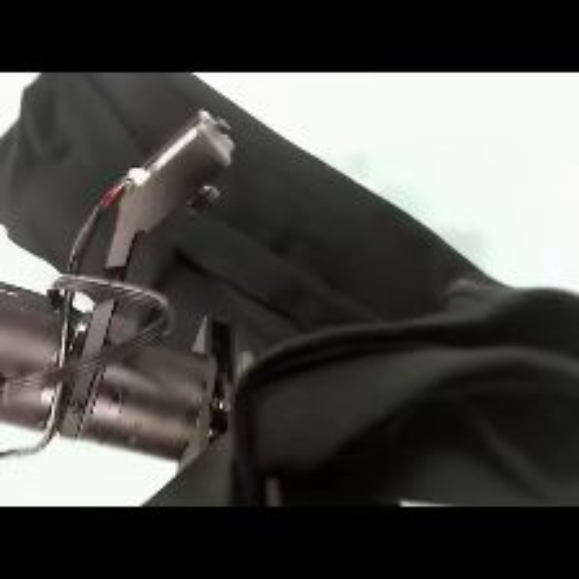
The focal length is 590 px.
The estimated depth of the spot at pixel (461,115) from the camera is 33.4 centimeters.
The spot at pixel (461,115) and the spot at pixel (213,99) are 16.7 centimeters apart.
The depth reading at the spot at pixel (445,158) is 34.2 centimeters.
